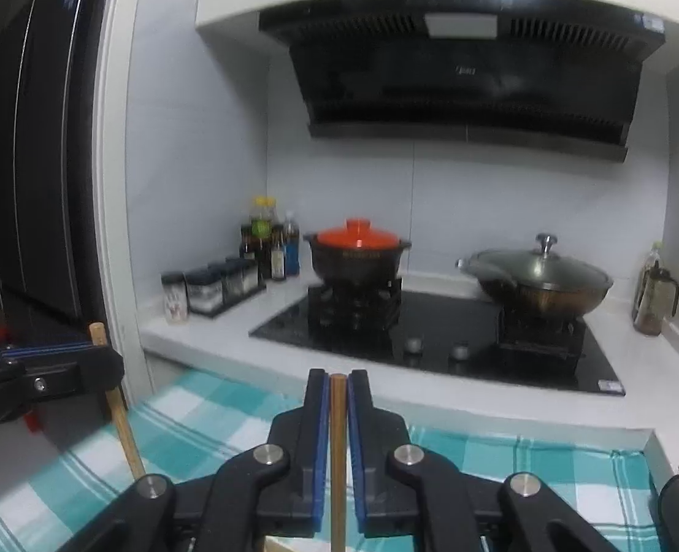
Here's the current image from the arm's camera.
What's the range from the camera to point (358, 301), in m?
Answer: 0.85 m, roughly.
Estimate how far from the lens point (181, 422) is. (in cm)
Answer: Maybe 55 cm.
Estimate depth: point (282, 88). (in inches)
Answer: It's 43 in away.
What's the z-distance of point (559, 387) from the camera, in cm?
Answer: Around 55 cm.
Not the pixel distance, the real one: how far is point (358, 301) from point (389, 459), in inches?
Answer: Approximately 30 in.
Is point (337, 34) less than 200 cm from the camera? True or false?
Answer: True.
